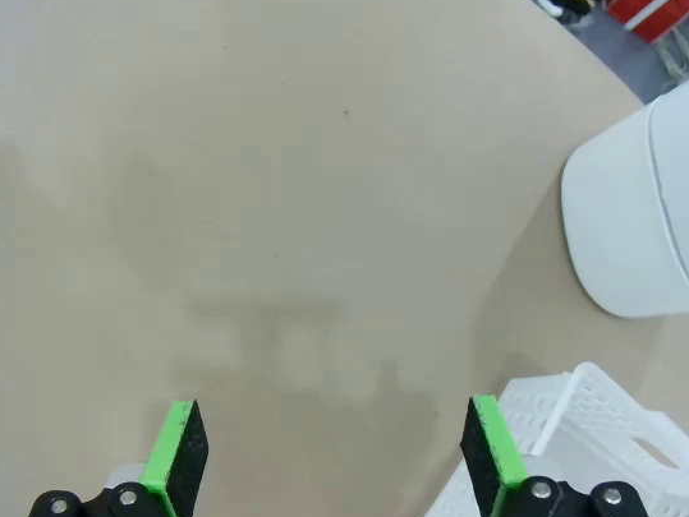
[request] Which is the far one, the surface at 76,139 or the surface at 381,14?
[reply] The surface at 381,14.
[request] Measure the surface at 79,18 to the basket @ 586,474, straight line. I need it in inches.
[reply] 18.3 in.
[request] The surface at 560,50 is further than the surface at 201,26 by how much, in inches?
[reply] 2.3 in.
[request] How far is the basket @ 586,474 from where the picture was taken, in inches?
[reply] 10.3 in.
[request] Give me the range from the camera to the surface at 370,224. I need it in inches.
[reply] 10.4 in.
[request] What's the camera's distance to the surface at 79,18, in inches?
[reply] 9.9 in.
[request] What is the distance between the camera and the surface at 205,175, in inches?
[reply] 9.9 in.
